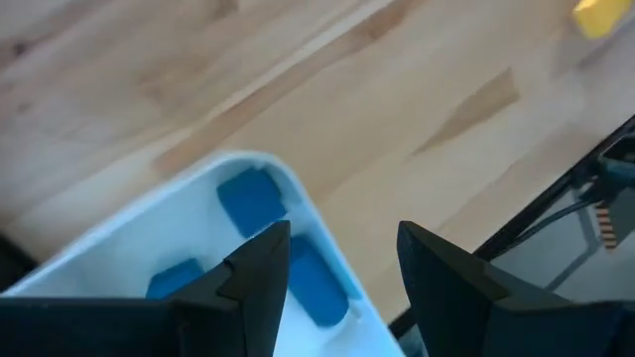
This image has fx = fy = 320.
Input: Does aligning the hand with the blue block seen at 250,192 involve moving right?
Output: No.
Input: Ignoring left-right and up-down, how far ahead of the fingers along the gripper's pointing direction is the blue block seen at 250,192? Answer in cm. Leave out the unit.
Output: 8.0
